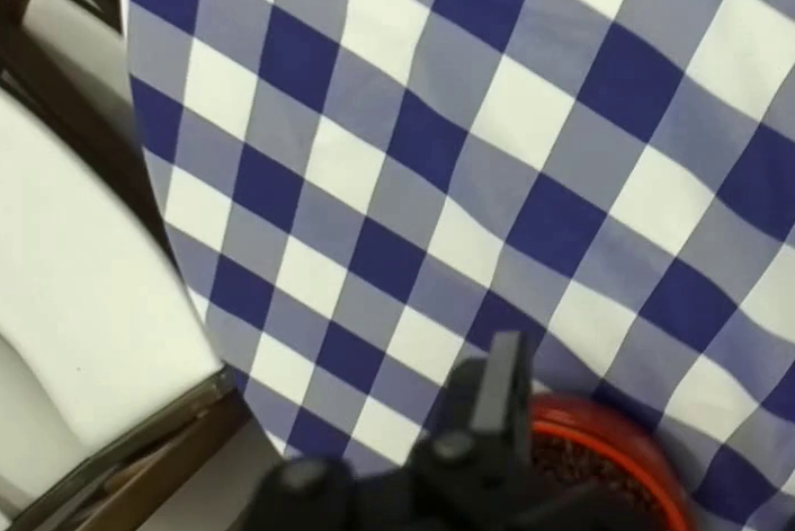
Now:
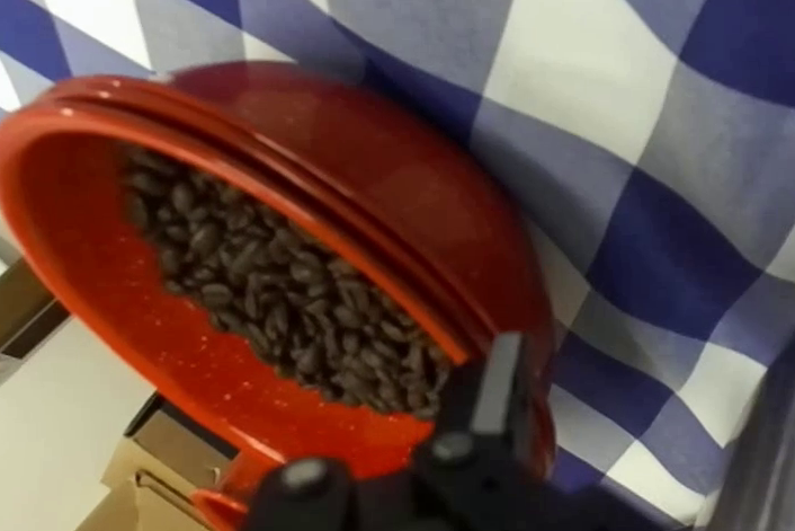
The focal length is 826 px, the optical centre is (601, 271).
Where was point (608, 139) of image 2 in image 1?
[714, 432]
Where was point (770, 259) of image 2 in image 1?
[783, 484]
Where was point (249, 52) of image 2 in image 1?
hidden
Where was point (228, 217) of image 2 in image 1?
hidden
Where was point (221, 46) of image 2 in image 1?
hidden
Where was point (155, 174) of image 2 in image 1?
hidden
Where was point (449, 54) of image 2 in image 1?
[650, 395]
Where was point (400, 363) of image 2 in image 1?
out of view
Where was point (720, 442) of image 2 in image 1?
out of view
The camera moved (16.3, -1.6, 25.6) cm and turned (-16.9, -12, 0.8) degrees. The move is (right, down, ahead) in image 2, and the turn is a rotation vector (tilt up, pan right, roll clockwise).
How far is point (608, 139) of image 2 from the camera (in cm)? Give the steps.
Match in image 1: (714, 432)
Lens distortion: small
With the camera's turn undone = (714, 432) rotated by (16.9, 12, -0.8) degrees = (897, 184)
Disparity in x = 897 − 608 = 289 px
Pixels from centre = 897 − 601 = 296 px
Depth = (focal length × move right − pixels from centre × move ahead) / disparity = (826 × 16.3 − 296 × 25.6) / 289 = (13463.8 − 7577.6) / 289 = 5886.2 / 289 = 20.4 cm
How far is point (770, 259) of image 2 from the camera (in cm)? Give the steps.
Match in image 1: (783, 484)
Lens distortion: small
With the camera's turn undone = (783, 484) rotated by (16.9, 12, -0.8) degrees = (969, 237)
Disparity in x = 969 − 770 = 199 px
Pixels from centre = 969 − 601 = 368 px
Depth = (focal length × move right − pixels from centre × move ahead) / disparity = (826 × 16.3 − 368 × 25.6) / 199 = (13463.8 − 9420.8) / 199 = 4043 / 199 = 20.3 cm
